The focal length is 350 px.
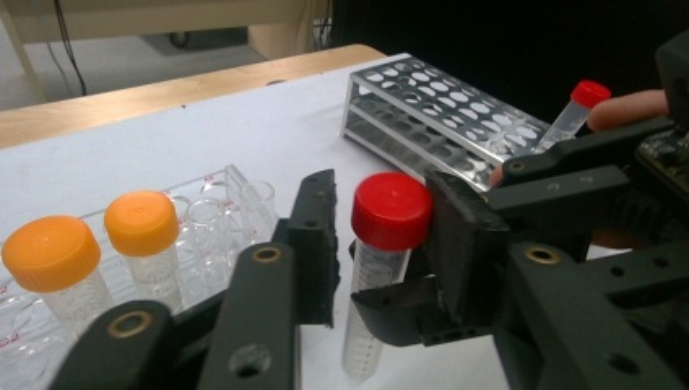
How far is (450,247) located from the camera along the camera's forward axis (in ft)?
0.255

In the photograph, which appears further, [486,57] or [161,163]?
[486,57]

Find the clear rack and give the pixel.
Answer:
[229, 195]

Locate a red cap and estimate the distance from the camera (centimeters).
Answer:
(390, 210), 9.1 centimeters

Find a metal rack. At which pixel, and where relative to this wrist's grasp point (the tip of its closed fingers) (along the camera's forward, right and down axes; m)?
(439,114), offset (0.193, 0.072, -0.072)

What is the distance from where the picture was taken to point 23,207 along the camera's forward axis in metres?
0.253

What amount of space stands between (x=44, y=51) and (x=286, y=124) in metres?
2.038

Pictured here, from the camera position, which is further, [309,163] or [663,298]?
[309,163]

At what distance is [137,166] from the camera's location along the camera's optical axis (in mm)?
303

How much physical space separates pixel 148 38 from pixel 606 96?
249.4 cm

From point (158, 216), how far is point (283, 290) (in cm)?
7.3

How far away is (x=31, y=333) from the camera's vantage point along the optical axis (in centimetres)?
12.9

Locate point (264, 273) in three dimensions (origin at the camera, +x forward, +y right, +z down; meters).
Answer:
(0.065, -0.015, 0.014)

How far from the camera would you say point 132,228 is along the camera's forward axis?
0.109 meters

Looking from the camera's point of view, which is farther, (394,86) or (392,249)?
(394,86)

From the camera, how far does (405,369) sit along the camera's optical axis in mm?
211

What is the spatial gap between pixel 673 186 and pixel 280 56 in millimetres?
2116

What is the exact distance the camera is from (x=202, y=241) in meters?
0.171

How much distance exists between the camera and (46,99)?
1.308 meters

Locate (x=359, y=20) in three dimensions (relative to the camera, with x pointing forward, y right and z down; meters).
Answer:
(1.383, 0.061, -0.689)
